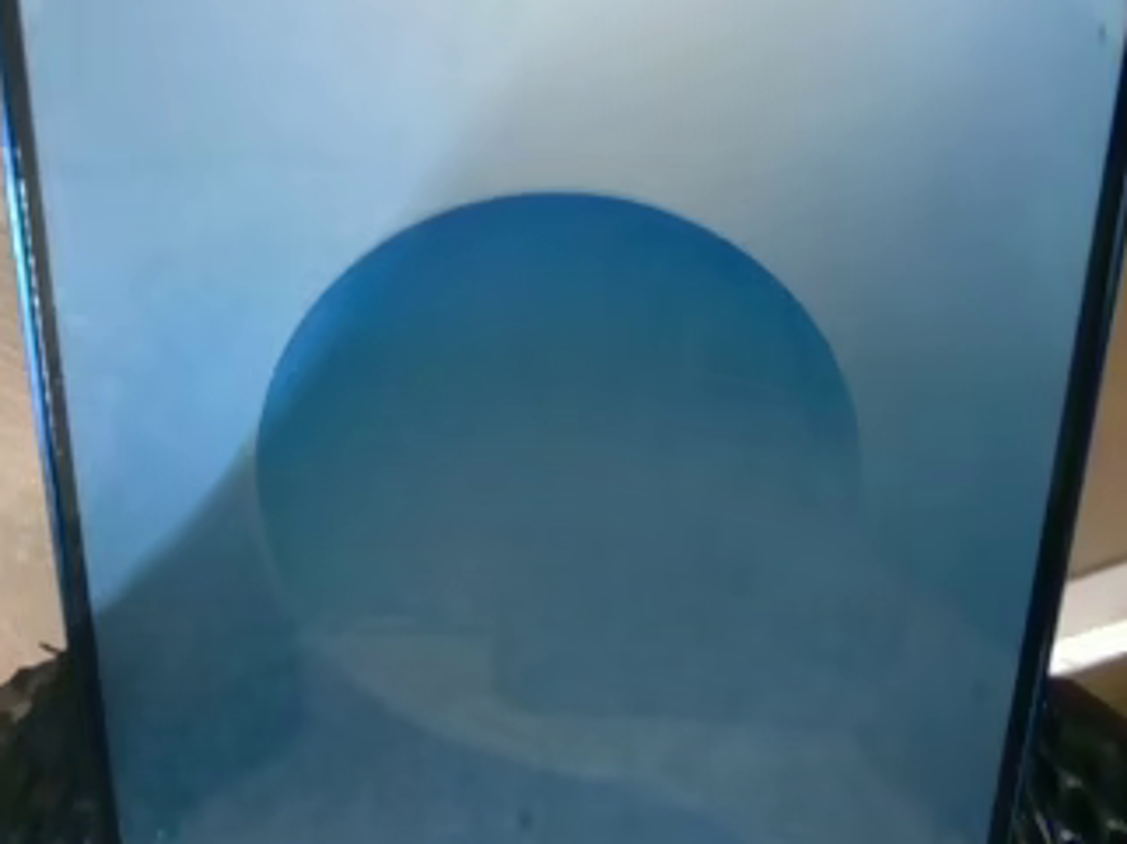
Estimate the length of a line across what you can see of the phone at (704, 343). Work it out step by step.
Real size: about 7.5 cm
Opposite edges: (33, 343), (1100, 343)
Apparent size = 1100 - 33 = 1067 px
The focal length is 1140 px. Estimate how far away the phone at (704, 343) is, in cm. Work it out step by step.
Distance = focal length * real size / apparent size = 1140 * 7.5 / 1067 = 8.0 cm
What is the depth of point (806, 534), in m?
0.083
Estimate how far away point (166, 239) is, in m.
0.077
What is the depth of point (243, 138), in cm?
7.5
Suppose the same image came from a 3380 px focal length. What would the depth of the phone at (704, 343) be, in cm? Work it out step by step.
Distance = focal length * real size / apparent size = 3380 * 7.5 / 1067 = 23.8 cm
